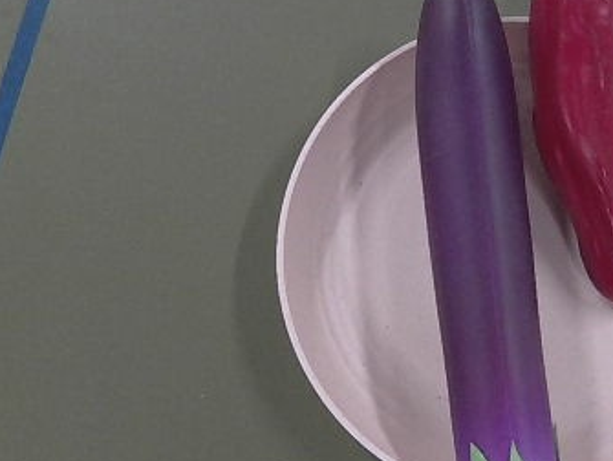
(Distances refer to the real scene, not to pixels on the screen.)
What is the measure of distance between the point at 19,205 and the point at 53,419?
0.098 meters

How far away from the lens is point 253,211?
15.34 inches

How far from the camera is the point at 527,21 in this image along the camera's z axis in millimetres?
351

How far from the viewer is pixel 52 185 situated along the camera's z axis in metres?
0.405

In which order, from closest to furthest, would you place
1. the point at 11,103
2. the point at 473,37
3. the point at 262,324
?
1. the point at 473,37
2. the point at 262,324
3. the point at 11,103

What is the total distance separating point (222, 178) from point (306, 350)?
93mm

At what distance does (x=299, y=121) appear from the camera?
0.393 m

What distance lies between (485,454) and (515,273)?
2.64 inches

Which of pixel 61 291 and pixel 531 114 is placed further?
pixel 61 291

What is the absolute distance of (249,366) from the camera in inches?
14.91

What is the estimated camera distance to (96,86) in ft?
1.345

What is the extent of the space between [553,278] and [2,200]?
252 mm

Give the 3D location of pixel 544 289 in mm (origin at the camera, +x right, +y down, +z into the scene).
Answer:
(103, 26, 360)

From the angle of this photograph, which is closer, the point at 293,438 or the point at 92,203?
the point at 293,438

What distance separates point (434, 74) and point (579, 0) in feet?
0.206

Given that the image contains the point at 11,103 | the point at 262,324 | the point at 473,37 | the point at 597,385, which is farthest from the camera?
the point at 11,103

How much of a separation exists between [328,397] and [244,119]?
13.5cm

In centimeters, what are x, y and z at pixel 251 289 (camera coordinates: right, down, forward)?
(-2.4, 2.6, 38.4)

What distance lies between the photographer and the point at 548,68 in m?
0.325

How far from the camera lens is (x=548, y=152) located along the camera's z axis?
335 millimetres

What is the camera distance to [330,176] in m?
0.368

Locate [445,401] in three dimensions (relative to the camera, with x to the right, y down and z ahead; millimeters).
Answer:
(59, 73, 359)

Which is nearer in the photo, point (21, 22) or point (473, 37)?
point (473, 37)
